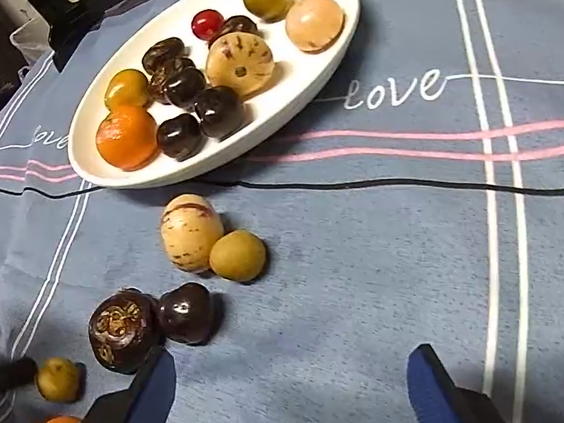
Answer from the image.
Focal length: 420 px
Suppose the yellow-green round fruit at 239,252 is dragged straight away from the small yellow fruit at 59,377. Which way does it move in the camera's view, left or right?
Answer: Right.
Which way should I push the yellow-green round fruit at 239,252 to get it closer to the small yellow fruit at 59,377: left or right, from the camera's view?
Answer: Left.
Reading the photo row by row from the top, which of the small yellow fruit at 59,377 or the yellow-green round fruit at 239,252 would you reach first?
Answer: The yellow-green round fruit.
